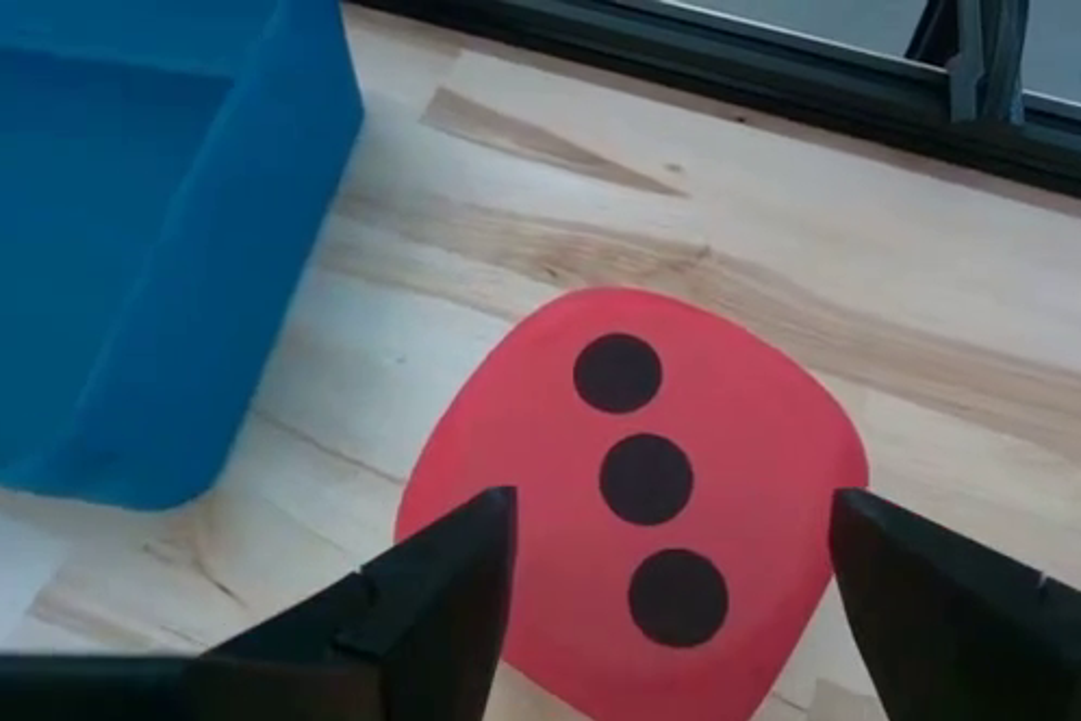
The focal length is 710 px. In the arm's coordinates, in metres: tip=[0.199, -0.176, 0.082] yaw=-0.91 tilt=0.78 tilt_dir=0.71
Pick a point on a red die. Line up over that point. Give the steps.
Red die: pixel (673, 446)
Going straight down, the gripper lands at: (672, 535)
Error right in the image ~ 0.001 m
Error up in the image ~ 0.016 m
Image right, in the arm's axes = (cos(yaw), sin(yaw)) = (cos(-0.91), sin(-0.91)) = (0.614, -0.790)
Image up, in the arm's axes = (-sin(yaw), cos(yaw)) = (0.790, 0.614)
Move = error right * image right + error up * image up = 0.001 * (0.614, -0.790) + 0.016 * (0.790, 0.614) = (0.013, 0.009) m
Target = tip + move = (0.199, -0.176) + (0.013, 0.009) = (0.212, -0.167) m
Distance to move = sqrt(0.013**2 + 0.009**2) = 0.016 m
Already lined up (within 0.02 m)? 0.016 < 0.02, so yes
